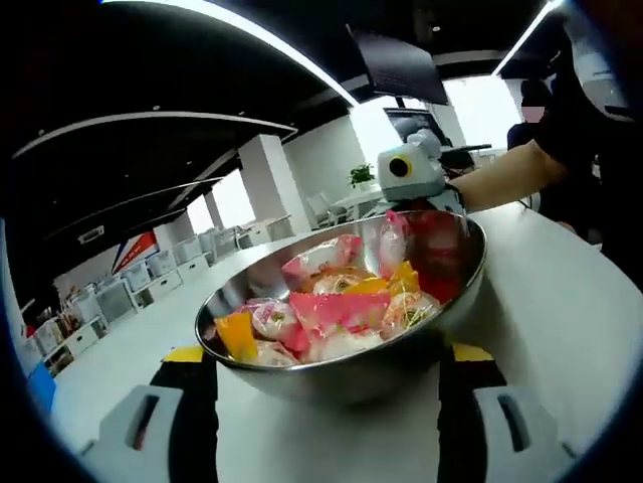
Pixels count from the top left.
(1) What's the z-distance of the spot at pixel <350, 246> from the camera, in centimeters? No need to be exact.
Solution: About 17 cm.
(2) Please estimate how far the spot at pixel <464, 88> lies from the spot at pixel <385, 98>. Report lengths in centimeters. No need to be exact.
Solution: About 193 cm.
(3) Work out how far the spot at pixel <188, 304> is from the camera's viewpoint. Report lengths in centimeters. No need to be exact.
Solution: About 46 cm.
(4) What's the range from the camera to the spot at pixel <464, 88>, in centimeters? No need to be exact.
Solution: About 295 cm.
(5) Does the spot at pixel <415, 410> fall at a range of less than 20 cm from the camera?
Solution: Yep.
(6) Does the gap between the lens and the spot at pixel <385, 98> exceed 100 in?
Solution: Yep.
